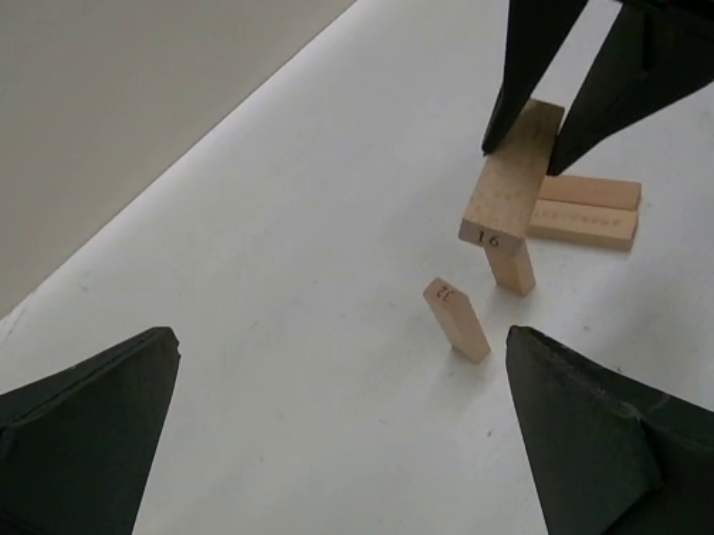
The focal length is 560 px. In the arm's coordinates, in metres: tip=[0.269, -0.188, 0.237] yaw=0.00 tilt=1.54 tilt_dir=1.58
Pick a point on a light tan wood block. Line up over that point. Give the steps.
Light tan wood block: at (450, 305)
Where the gripper would land: (497, 526)
Error right in the image ~ 0.003 m
Error up in the image ~ 0.103 m
Image right, in the arm's axes = (cos(yaw), sin(yaw)) = (cos(0.00), sin(0.00)) = (1.000, 0.000)
Image up, in the arm's axes = (-sin(yaw), cos(yaw)) = (0.000, 1.000)
Move = error right * image right + error up * image up = 0.003 * (1.000, 0.000) + 0.103 * (0.000, 1.000) = (0.003, 0.103) m
Target = tip + move = (0.269, -0.188) + (0.003, 0.103) = (0.272, -0.085) m
Distance to move = sqrt(0.003**2 + 0.103**2) = 0.103 m
Lined up already (within 0.02 m)? 0.103 >= 0.02, so no
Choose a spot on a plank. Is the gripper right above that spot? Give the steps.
Plank: at (608, 227)
Where the gripper would land: (497, 526)
Error right in the image ~ 0.107 m
Error up in the image ~ 0.176 m
Image right, in the arm's axes = (cos(yaw), sin(yaw)) = (cos(0.00), sin(0.00)) = (1.000, 0.000)
Image up, in the arm's axes = (-sin(yaw), cos(yaw)) = (0.000, 1.000)
Move = error right * image right + error up * image up = 0.107 * (1.000, 0.000) + 0.176 * (0.000, 1.000) = (0.107, 0.176) m
Target = tip + move = (0.269, -0.188) + (0.107, 0.176) = (0.376, -0.012) m
Distance to move = sqrt(0.107**2 + 0.176**2) = 0.206 m
Lined up (within 0.02 m)? 0.206 >= 0.02, so no
